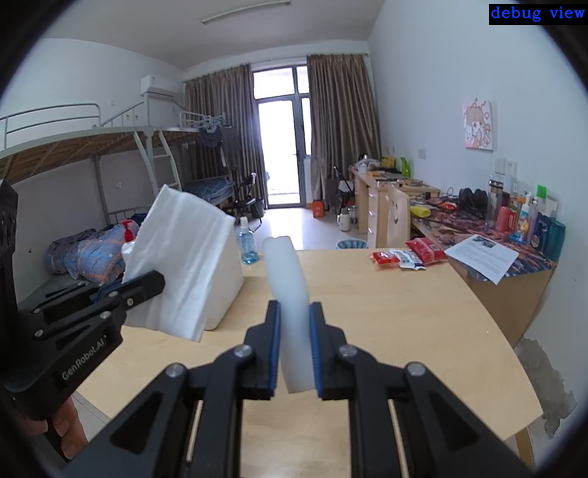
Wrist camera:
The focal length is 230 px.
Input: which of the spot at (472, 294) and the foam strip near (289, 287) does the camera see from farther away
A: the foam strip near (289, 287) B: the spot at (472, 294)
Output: B
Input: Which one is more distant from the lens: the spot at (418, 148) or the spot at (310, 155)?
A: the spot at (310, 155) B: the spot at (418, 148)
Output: A
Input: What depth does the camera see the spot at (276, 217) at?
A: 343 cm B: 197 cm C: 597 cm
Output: A
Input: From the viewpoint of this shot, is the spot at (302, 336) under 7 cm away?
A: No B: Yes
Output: A
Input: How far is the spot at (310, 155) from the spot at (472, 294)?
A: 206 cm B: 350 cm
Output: B
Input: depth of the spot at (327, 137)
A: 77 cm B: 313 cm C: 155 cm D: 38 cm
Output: B
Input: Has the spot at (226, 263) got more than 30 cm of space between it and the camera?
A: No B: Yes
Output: B
